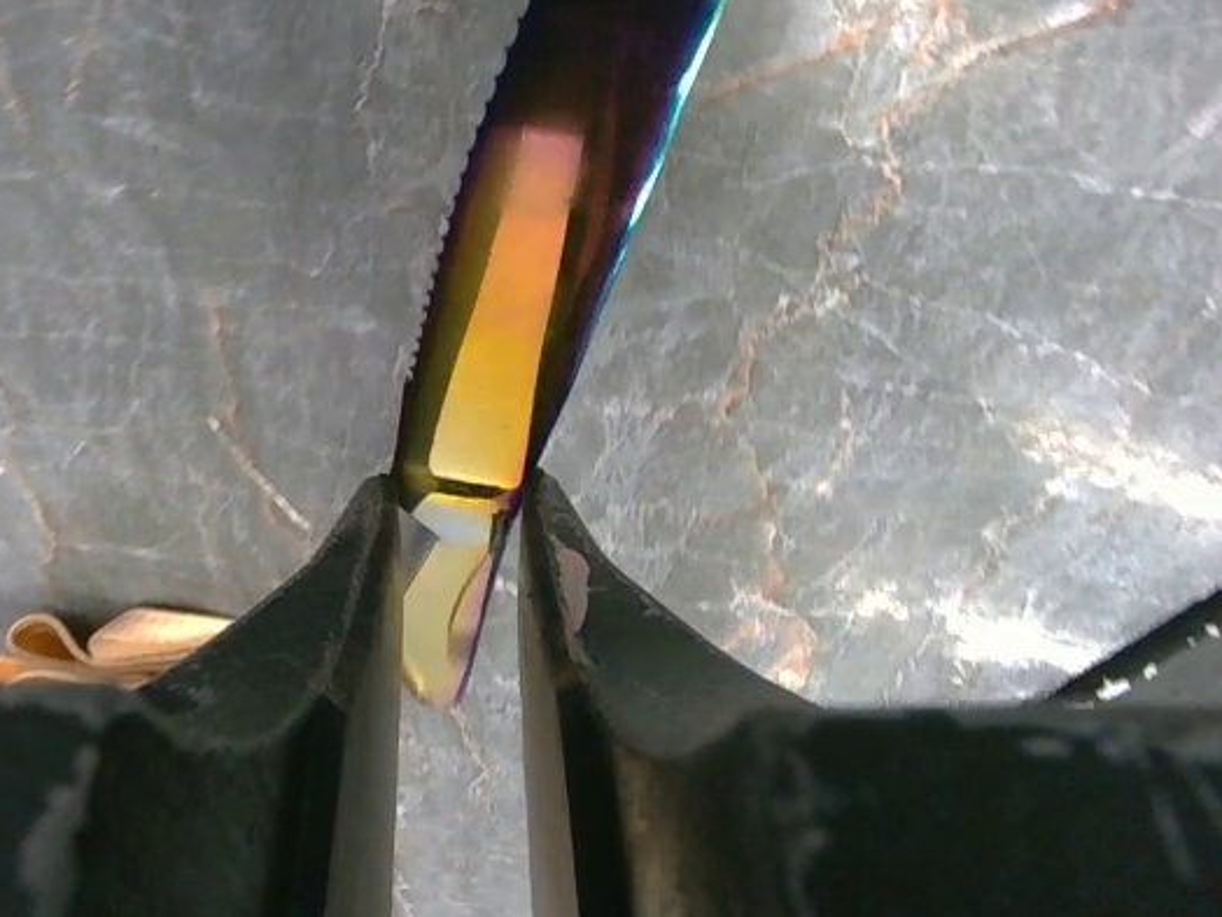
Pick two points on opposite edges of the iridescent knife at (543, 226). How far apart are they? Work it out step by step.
Physical size ≈ 2.1 cm
Edges: (458, 194), (622, 257)
Size in the image = sqrt((622 - 458)^2 + (257 - 194)^2) = 176 px
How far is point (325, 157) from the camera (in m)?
0.140
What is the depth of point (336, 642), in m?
0.085
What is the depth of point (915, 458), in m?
0.160
